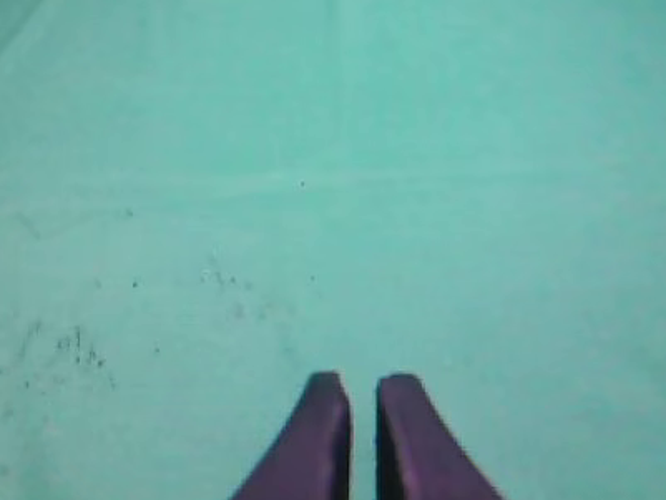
Between point (603, 499) and point (72, 20), the lens is nearest to point (603, 499).
Between point (143, 316) and point (663, 439), the lens is nearest to point (663, 439).
Between point (5, 321) and point (80, 22), the lens is nearest to point (5, 321).
The scene depth at point (636, 480) is 0.243 m.
As the crow flies, point (603, 499) to point (72, 20) is 0.473 m.
